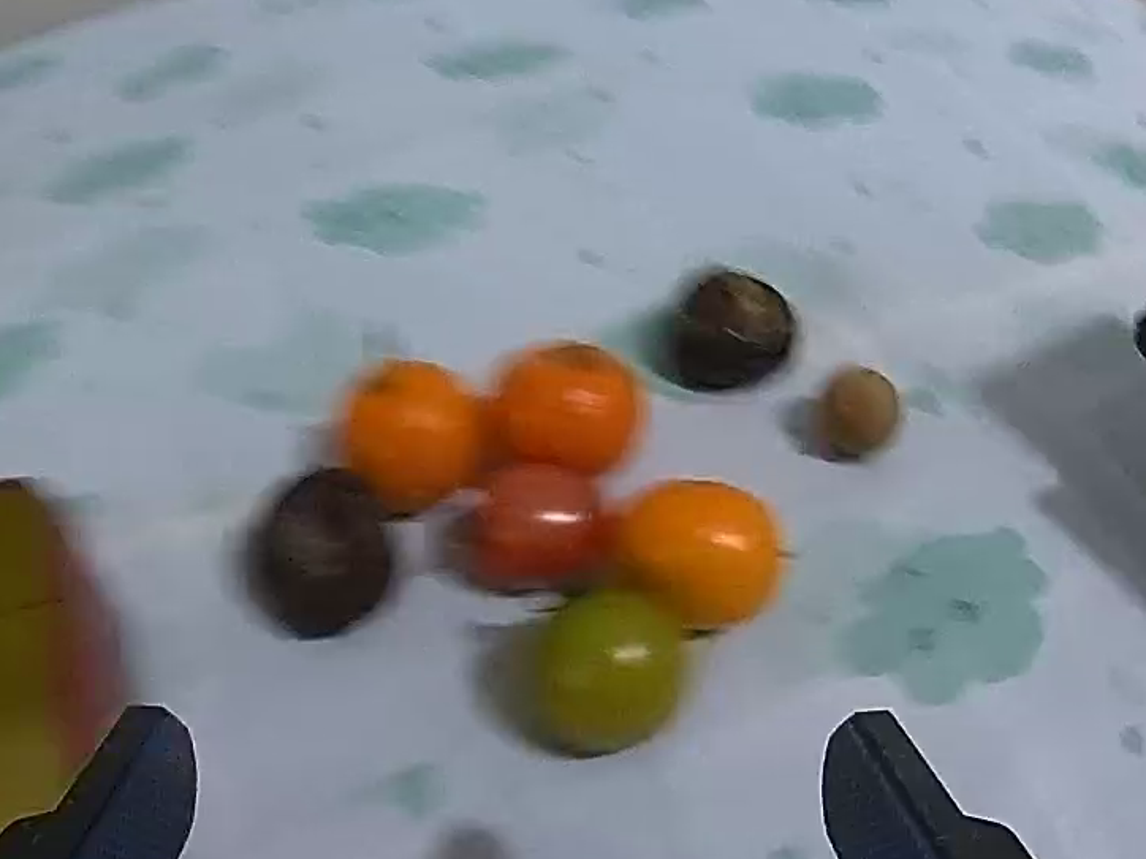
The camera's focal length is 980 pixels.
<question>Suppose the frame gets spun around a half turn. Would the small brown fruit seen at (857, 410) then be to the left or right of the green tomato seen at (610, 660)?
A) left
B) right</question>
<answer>A</answer>
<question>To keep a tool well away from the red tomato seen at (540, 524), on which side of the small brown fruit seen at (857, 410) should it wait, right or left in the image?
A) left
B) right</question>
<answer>B</answer>
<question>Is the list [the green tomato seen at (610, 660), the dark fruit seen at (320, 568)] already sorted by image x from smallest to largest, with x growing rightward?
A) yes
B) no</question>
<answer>B</answer>
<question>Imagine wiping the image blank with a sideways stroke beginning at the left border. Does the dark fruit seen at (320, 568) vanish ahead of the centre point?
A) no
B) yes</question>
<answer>B</answer>
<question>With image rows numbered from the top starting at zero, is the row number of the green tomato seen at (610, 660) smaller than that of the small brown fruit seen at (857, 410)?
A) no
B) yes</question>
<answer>A</answer>
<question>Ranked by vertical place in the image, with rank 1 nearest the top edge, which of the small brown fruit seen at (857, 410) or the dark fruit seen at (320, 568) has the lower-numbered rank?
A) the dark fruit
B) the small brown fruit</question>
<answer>B</answer>
